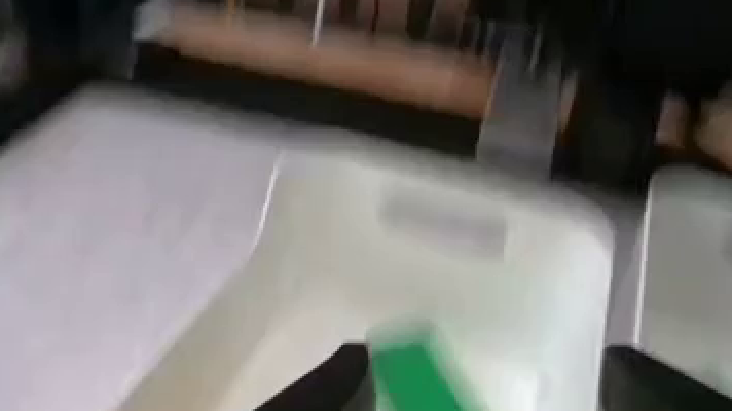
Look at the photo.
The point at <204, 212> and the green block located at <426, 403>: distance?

~7.0 in.

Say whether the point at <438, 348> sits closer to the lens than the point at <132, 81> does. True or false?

True.

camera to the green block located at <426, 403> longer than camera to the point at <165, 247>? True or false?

False.

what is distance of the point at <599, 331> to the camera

~8.6 in.

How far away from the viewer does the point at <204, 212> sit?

~14.8 in.

